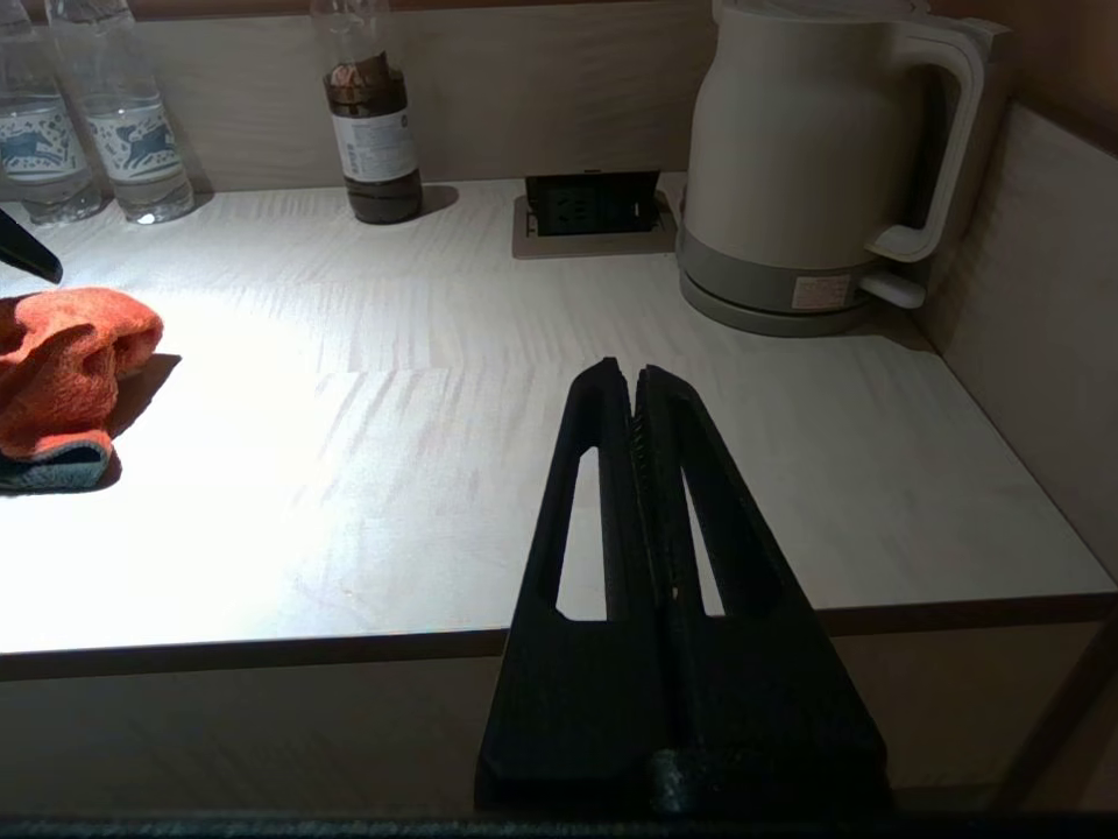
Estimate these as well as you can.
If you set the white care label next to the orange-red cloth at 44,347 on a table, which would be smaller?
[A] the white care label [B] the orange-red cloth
A
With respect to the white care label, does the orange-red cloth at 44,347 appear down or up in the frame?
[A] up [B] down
B
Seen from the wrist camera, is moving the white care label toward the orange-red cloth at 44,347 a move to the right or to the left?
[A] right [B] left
B
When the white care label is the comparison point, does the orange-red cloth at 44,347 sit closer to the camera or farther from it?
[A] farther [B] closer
B
